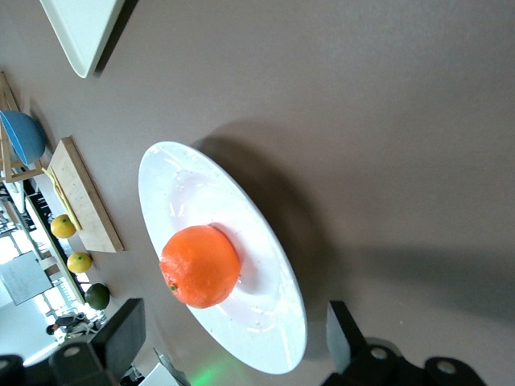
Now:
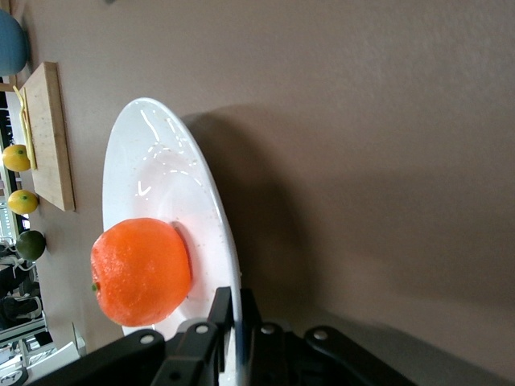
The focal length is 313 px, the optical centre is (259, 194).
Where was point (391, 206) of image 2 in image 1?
[318, 143]
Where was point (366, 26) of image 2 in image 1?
[263, 40]
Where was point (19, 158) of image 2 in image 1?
[65, 226]
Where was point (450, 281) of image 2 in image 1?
[364, 174]
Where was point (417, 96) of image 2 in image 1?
[304, 72]
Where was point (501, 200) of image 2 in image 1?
[365, 115]
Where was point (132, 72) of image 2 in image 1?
[132, 121]
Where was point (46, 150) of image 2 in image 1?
[85, 210]
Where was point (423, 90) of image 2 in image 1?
[305, 67]
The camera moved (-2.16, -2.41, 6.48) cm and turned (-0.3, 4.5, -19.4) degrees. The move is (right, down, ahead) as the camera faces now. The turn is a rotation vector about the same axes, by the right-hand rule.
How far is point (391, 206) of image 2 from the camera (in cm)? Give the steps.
Match in image 1: (318, 143)
Lens distortion: small
With the camera's turn undone = (318, 143) rotated by (0.3, -4.5, 19.4) degrees = (307, 160)
Shift in x = 307 − 391 = -84 px
Pixels from centre = 307 − 259 = 48 px
Depth = (focal length × move right − pixels from centre × move ahead) / shift = (313 × (-2.16) − 48 × 6.48) / (-84) = (-676.08 − 311.04) / (-84) = -987.12 / (-84) = 11.8 cm
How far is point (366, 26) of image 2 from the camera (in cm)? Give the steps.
Match in image 1: (263, 40)
Lens distortion: small
With the camera's turn undone = (263, 40) rotated by (0.3, -4.5, 19.4) degrees = (290, 45)
Shift in x = 290 − 366 = -76 px
Pixels from centre = 290 − 259 = 31 px
Depth = (focal length × move right − pixels from centre × move ahead) / shift = (313 × (-2.16) − 31 × 6.48) / (-76) = (-676.08 − 200.88) / (-76) = -876.96 / (-76) = 11.5 cm
